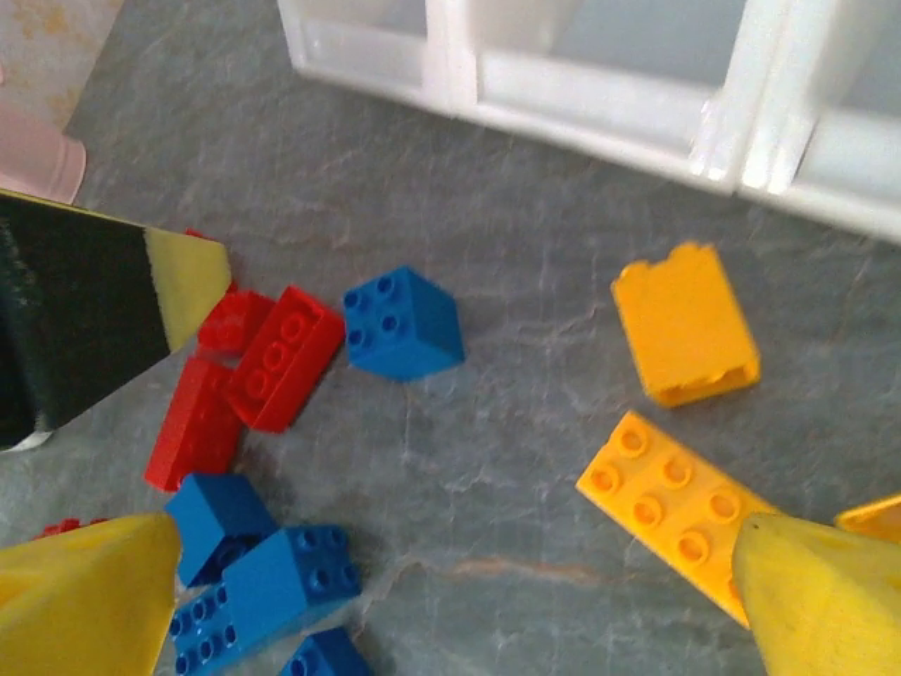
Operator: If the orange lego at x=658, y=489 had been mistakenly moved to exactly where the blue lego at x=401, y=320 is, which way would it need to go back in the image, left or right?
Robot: Right
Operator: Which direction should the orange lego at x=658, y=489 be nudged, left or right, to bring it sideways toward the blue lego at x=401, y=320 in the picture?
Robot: Left
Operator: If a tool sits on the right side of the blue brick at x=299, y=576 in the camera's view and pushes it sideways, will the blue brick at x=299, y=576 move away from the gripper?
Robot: Yes
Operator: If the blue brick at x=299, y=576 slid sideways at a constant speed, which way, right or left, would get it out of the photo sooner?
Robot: Left
